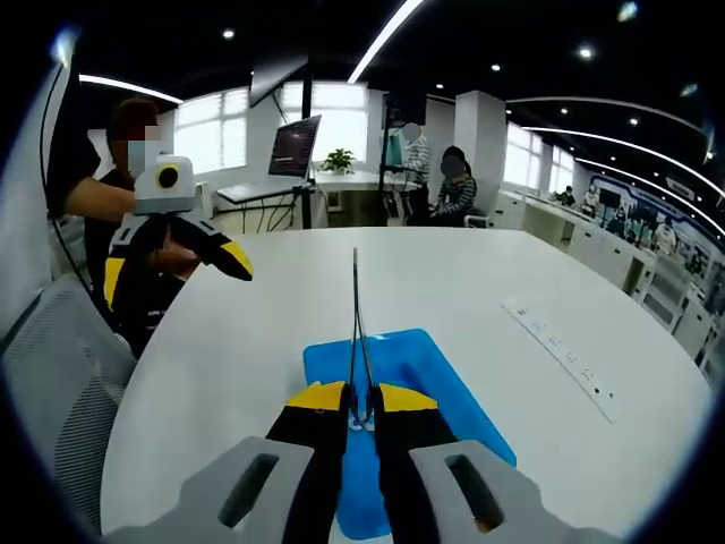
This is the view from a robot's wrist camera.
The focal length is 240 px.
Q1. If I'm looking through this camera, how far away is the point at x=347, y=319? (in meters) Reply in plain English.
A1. The camera is separated from the point at x=347, y=319 by 0.328 meters.

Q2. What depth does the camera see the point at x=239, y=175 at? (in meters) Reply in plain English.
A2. The range from the camera to the point at x=239, y=175 is 3.655 meters.

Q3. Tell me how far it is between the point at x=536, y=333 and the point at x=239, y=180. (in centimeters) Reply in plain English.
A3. The straight-line distance between the point at x=536, y=333 and the point at x=239, y=180 is 462.0 centimeters.

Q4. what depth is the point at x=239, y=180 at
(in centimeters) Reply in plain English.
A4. From where the picture was taken, the point at x=239, y=180 is about 369.5 centimeters away.

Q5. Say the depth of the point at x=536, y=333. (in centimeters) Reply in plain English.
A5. The estimated depth of the point at x=536, y=333 from the camera is 29.7 centimeters.

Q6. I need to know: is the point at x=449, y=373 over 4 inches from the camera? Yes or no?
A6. yes

